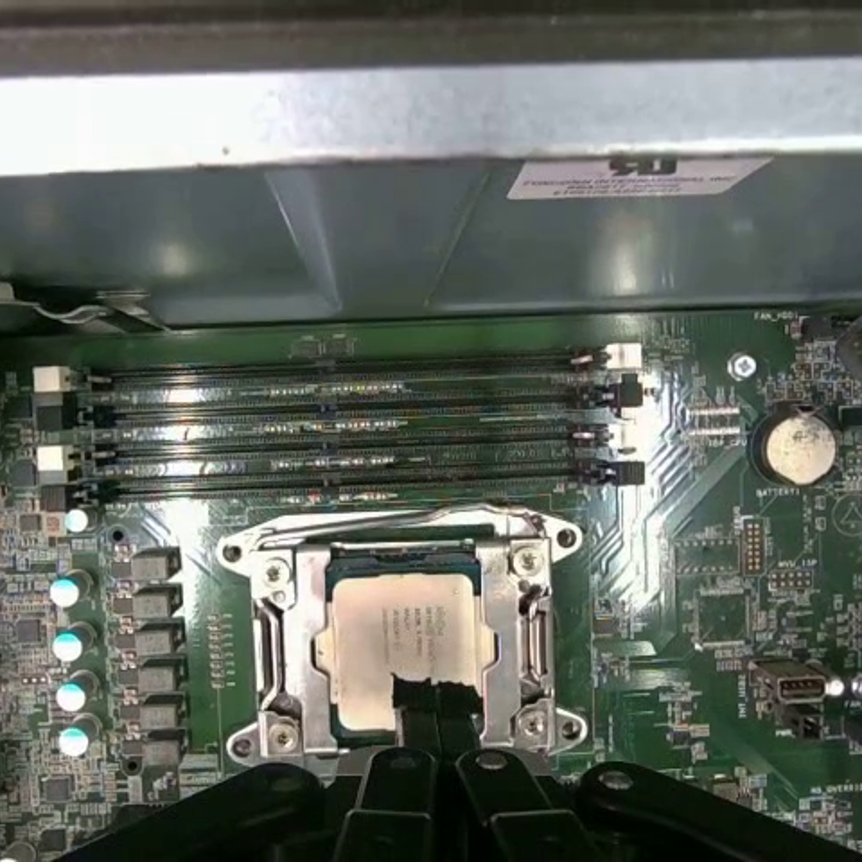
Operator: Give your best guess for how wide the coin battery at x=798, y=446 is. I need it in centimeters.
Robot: 2.3 cm
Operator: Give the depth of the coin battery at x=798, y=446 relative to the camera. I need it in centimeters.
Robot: 19.9 cm
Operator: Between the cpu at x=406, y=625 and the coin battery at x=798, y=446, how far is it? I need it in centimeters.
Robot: 12.1 cm
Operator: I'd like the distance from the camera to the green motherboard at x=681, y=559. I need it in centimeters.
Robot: 20.6 cm
